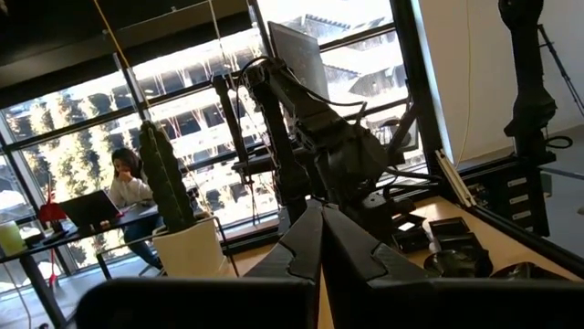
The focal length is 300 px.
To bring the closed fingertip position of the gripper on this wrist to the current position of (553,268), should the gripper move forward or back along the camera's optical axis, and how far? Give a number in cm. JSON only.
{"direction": "forward", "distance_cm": 29.3}

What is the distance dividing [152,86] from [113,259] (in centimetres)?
194.1

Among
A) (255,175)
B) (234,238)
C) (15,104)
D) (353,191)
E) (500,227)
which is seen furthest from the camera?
(15,104)

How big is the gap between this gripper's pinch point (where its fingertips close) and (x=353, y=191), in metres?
0.358

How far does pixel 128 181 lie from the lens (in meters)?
2.474

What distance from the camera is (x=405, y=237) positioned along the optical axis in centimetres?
57.5

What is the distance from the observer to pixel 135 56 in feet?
10.352

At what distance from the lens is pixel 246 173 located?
52.74 inches

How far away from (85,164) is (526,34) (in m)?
3.883

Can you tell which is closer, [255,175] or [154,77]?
[255,175]

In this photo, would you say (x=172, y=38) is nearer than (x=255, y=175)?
No

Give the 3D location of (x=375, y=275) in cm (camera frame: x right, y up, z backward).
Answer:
(1.6, -2.1, -5.9)

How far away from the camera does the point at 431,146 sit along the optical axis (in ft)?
2.363

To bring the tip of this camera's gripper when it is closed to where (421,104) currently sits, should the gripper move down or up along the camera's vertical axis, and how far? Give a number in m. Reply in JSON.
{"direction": "up", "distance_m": 0.170}

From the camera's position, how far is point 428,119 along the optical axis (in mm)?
707

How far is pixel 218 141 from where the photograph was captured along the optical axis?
3318mm

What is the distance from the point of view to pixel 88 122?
10.524 feet

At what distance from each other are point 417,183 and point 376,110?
2.732 metres

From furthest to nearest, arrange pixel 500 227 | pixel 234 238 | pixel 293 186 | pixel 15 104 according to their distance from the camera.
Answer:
pixel 15 104
pixel 234 238
pixel 293 186
pixel 500 227

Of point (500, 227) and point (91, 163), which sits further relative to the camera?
point (91, 163)

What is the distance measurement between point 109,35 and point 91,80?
0.586 m

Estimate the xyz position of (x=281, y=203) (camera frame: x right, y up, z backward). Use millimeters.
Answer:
(-33, -90, -746)

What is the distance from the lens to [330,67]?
3312 mm

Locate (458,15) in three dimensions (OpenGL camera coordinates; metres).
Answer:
(1.361, 1.259, -2.433)

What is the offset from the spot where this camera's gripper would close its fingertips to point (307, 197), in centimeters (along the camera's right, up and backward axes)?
(2.1, -5.7, -64.0)

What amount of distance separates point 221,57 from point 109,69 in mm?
1199

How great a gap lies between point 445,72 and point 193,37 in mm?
2524
